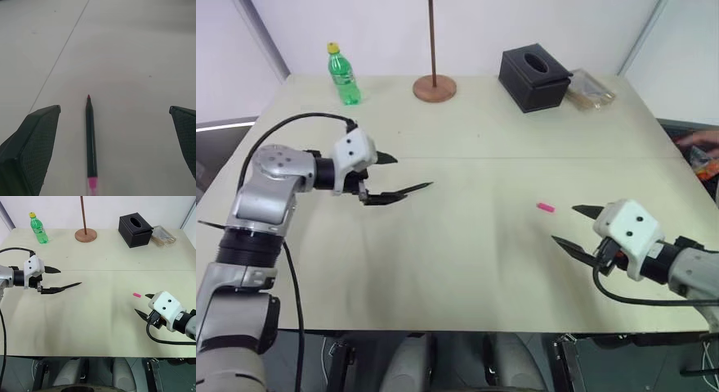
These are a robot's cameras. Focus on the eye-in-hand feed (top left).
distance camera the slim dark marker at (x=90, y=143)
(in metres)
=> 0.192 m
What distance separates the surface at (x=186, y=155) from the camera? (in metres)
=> 0.084 m
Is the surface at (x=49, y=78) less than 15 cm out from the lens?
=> no
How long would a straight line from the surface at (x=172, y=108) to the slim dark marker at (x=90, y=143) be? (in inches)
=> 4.6 in
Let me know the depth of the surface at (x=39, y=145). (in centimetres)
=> 7.1 cm
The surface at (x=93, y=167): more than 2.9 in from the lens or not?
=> yes
